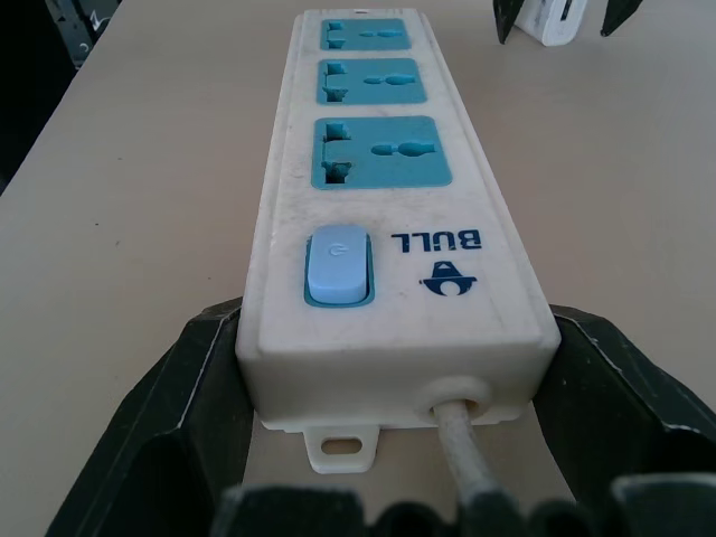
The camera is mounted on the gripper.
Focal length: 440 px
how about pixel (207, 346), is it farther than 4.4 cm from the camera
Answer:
Yes.
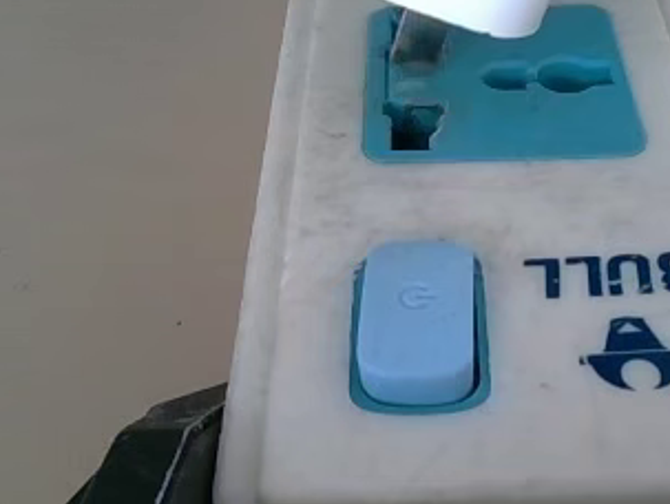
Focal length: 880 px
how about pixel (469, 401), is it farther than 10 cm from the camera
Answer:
No.
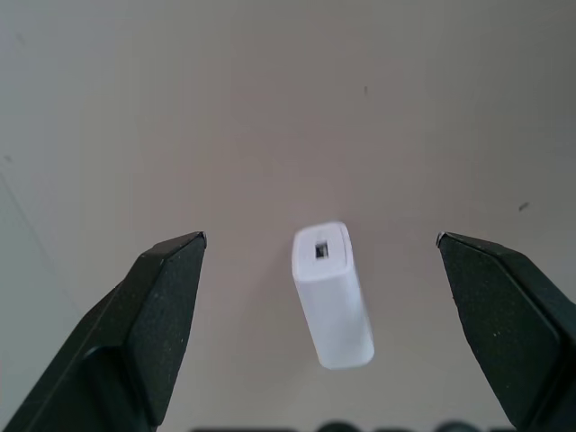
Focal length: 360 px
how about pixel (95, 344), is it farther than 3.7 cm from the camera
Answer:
Yes.
